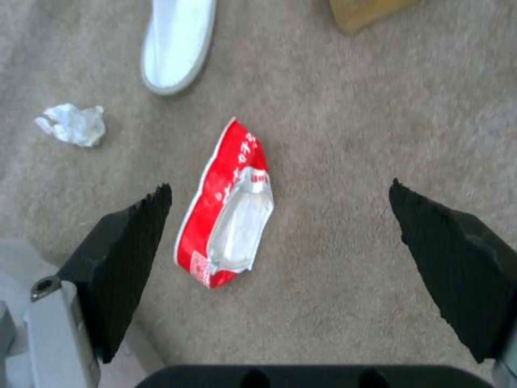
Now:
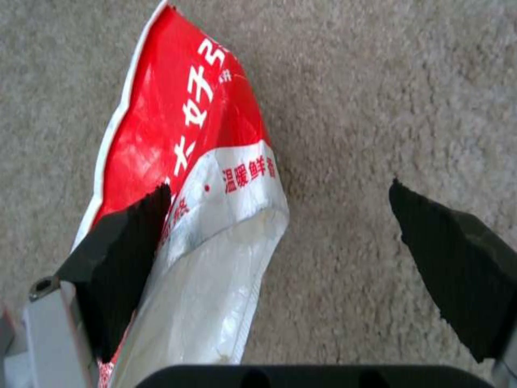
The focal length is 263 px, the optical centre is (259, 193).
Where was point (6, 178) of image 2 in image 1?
[146, 192]
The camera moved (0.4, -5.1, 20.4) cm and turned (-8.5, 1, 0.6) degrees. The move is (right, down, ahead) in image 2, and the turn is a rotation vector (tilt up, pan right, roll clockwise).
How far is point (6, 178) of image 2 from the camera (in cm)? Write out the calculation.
In image 1: (146, 192)
Lens distortion: small
With the camera's turn undone = (146, 192) rotated by (8.5, -1, -0.6) degrees = (139, 154)
Parallax in x = 139 - 6 = 133 px
Pixels from centre = 139 - 259 = -120 px
Depth = (focal length * move right - pixels from centre * move ahead) / parallax = (263 * 0.4 - (-120) * 20.4) / 133 = (105.2 - (-2448)) / 133 = 2553.2 / 133 = 19.2 cm
